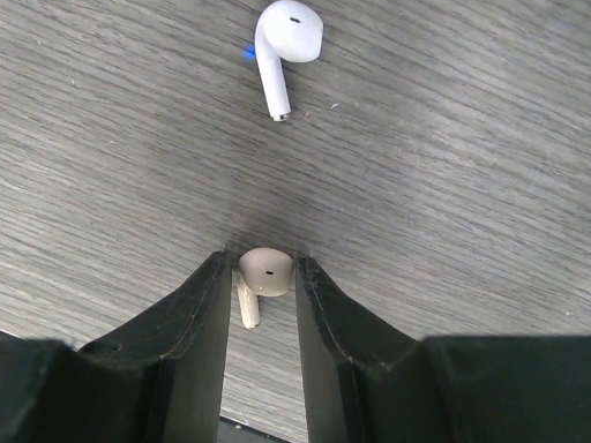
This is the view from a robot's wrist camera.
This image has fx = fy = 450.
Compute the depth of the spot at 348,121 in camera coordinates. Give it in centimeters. The depth is 13.5 centimeters.
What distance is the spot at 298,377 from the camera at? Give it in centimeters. Approximately 16.9 centimeters.
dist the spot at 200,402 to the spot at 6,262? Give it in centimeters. Straight line: 10.5 centimeters.
